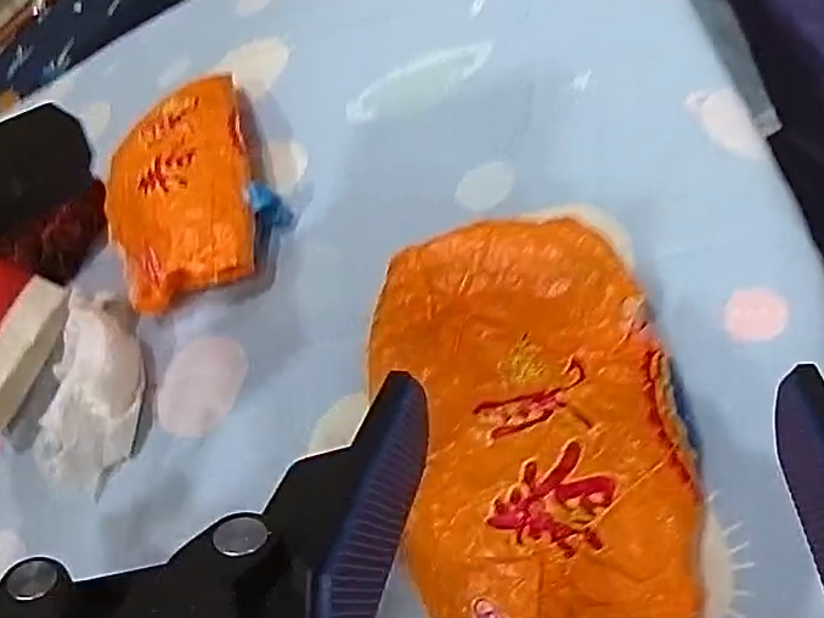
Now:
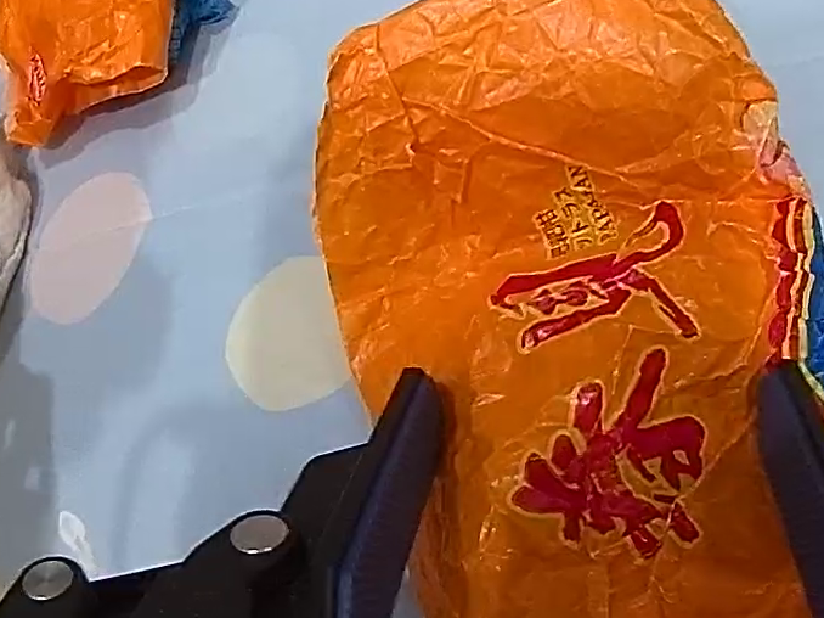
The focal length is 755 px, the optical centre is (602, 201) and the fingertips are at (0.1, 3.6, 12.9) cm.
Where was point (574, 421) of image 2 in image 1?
[522, 480]
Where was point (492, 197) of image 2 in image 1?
[475, 349]
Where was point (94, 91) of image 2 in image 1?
[200, 279]
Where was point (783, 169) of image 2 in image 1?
[646, 335]
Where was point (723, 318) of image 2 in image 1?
[614, 421]
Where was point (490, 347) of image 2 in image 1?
[469, 439]
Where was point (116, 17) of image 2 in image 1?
[214, 228]
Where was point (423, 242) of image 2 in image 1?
[432, 378]
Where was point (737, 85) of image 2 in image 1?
[618, 287]
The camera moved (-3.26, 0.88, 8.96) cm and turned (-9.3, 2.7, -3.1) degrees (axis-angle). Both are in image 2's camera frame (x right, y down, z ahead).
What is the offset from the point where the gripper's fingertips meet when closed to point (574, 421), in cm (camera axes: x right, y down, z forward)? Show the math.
Same point in image 1: (522, 480)
Lens distortion: too large to triangulate
Estimated depth ≈ 10.4 cm
Right of the camera = (x − centre x) × depth / focal length = (574 − 602) × 10.4 / 755 = -0.4 cm
Down from the camera = (y − centre y) × depth / focal length = (421 − 201) × 10.4 / 755 = 3.0 cm
Offset = (right, down, depth) − fingertips = (-0.4, 3.0, 10.4) − (0.1, 3.6, 12.9) = (-0.5, -0.6, -2.5) cm
Between the fingers? maybe
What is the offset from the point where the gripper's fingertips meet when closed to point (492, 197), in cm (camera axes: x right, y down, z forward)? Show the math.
Same point in image 1: (475, 349)
Lens distortion: too large to triangulate
Estimated depth ≈ 12.4 cm
Right of the camera = (x − centre x) × depth / focal length = (492 − 602) × 12.4 / 755 = -1.8 cm
Down from the camera = (y − centre y) × depth / focal length = (197 − 201) × 12.4 / 755 = -0.1 cm
Offset = (right, down, depth) − fingertips = (-1.8, -0.1, 12.4) − (0.1, 3.6, 12.9) = (-1.9, -3.7, -0.5) cm
Between the fingers? no
